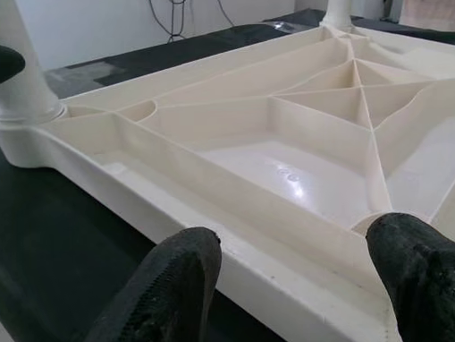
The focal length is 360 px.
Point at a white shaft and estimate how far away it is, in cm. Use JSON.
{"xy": [337, 16], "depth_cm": 49.1}
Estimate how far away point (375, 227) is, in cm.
9.9
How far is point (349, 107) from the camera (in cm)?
27.6
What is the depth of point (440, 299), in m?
0.067
